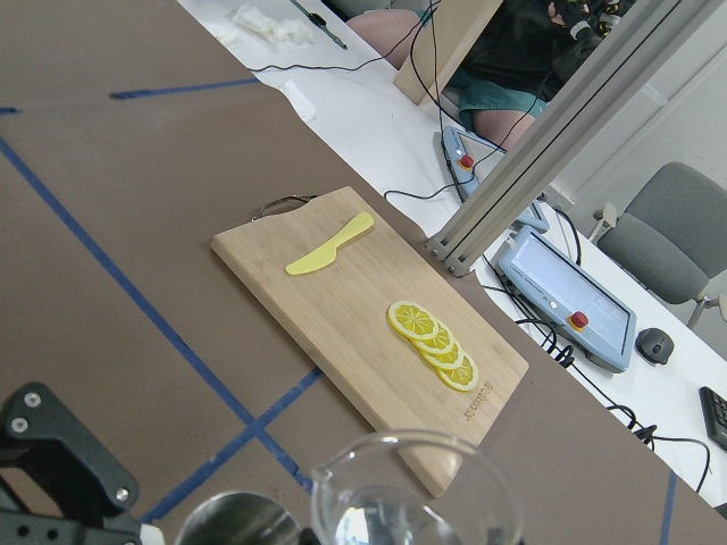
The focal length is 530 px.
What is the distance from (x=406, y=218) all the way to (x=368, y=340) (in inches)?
10.17

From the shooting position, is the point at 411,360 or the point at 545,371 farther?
the point at 545,371

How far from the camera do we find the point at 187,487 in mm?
380

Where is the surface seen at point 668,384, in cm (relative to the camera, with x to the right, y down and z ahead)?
(60.2, 22.5, 104.0)

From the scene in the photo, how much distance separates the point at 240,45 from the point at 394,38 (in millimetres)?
552

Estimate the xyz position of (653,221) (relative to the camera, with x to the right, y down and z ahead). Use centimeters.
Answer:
(110.4, -18.7, 200.6)

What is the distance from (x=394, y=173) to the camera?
104.8 centimetres

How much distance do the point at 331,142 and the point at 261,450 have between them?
0.703 metres

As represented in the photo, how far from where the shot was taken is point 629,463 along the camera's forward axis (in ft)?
2.123

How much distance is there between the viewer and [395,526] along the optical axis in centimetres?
25.7

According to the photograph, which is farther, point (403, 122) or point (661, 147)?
point (661, 147)

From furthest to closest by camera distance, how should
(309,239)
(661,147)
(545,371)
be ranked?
1. (661,147)
2. (545,371)
3. (309,239)

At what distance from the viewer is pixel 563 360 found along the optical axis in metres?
0.806

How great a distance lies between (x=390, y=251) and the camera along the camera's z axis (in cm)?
65.5

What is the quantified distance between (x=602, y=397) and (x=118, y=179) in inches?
31.87

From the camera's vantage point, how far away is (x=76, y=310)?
1.395ft

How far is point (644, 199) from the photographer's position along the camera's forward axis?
1986 mm

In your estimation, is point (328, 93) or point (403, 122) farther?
point (403, 122)

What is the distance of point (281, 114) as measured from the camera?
77.2 cm

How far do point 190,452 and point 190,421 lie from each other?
25 millimetres

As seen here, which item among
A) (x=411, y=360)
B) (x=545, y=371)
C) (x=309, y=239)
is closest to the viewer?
(x=411, y=360)

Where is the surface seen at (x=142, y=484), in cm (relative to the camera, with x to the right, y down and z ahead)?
(-15.5, 14.9, 36.7)

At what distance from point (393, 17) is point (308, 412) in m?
1.329
